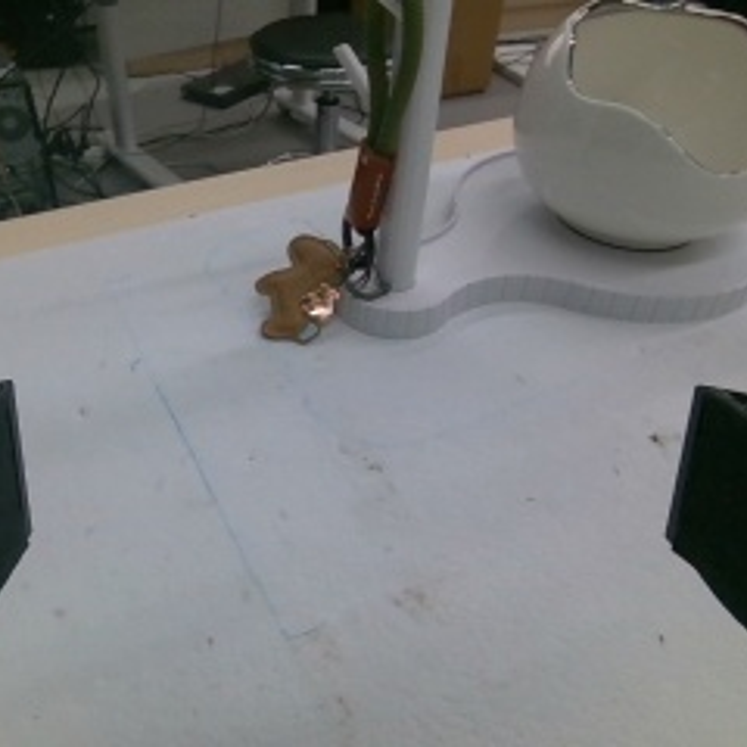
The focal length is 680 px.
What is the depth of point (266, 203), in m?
0.411
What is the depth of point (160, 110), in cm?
219.8
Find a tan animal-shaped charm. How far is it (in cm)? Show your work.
Position in the image: (300, 287)
Opposite edges: (260, 279), (336, 298)
Apparent span = √((336 − 260)² + (298 − 279)²) = 78 px
Real span ≈ 3.7 cm
Distance from the camera = focal length × real span / apparent span = 680 × 3.7 / 78 = 32.3 cm
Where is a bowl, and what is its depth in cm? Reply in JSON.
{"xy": [639, 182], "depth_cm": 30.1}
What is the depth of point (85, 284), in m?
0.348
